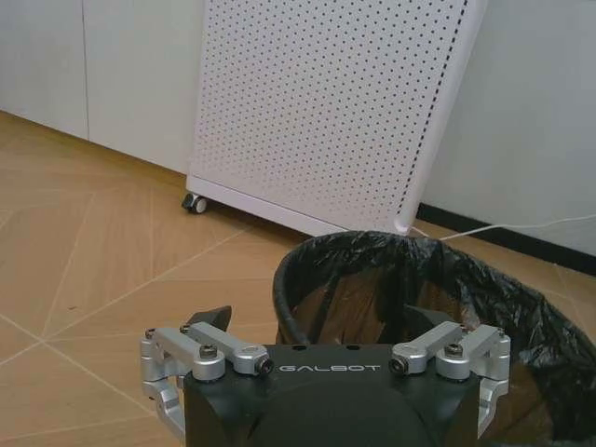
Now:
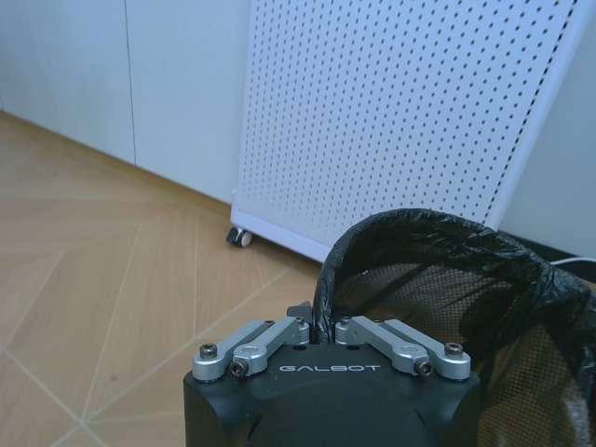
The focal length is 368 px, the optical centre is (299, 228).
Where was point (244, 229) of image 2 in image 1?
[199, 195]
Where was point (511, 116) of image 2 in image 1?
[428, 79]
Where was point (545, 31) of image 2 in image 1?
[450, 9]
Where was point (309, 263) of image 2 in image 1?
[262, 226]
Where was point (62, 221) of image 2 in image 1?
[12, 187]
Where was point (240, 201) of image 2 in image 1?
[195, 168]
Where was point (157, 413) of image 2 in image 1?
[116, 334]
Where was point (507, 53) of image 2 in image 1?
[423, 26]
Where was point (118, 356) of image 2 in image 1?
[76, 292]
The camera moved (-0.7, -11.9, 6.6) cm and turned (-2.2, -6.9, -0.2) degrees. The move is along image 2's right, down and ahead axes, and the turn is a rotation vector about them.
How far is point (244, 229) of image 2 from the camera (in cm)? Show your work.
Same point in image 1: (199, 195)
Lens distortion: small
Without the rotation = (199, 195) rotated by (2.2, 6.9, 0.2) degrees = (245, 181)
Shift in y = 181 - 229 = -48 px
Pixels from centre = 181 - 228 = -47 px
Depth = (focal length * move down - pixels from centre * move ahead) / shift = (368 * (-11.9) - (-47) * 6.6) / (-48) = (-4379.2 - (-310.2)) / (-48) = -4069 / (-48) = 84.8 cm
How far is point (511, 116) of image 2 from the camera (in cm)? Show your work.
Same point in image 1: (428, 79)
Lens distortion: small
Without the rotation = (428, 79) rotated by (2.2, 6.9, 0.2) degrees = (484, 54)
Shift in y = 54 - 116 = -62 px
Pixels from centre = 54 - 228 = -174 px
Depth = (focal length * move down - pixels from centre * move ahead) / shift = (368 * (-11.9) - (-174) * 6.6) / (-62) = (-4379.2 - (-1148.4)) / (-62) = -3230.8 / (-62) = 52.1 cm
